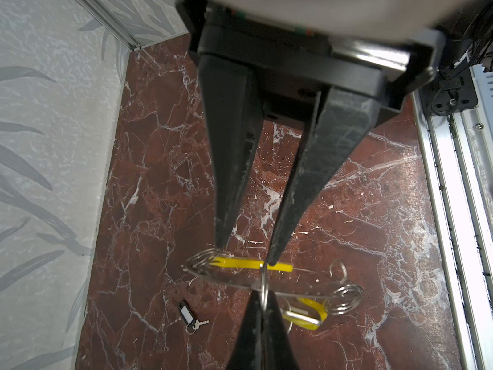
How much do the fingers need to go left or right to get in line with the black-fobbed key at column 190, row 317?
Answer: left by 138mm
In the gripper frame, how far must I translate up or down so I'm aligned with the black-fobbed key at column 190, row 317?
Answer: down by 299mm
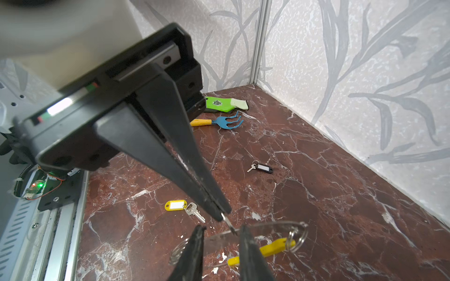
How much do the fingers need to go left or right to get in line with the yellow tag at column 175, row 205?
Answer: left by 95mm
